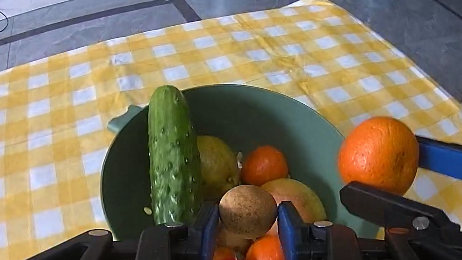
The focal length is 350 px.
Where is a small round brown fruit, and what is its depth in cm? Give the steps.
Position in the image: (248, 209)
Edge pixels: (239, 235), (255, 186)
Span in pixels = √((255 − 239)² + (235 − 186)²) = 52 px
True span ≈ 2.2 cm
Depth = focal length × true span ÷ span in pixels = 350 × 2.2 ÷ 52 = 14.8 cm
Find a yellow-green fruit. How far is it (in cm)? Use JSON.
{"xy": [220, 161], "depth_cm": 28.0}
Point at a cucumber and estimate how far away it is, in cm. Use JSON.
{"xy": [173, 159], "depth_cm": 23.7}
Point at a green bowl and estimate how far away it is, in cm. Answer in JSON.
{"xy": [250, 107], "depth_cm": 32.5}
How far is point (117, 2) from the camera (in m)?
1.41
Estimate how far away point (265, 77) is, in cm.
46.0
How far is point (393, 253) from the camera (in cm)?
8.6
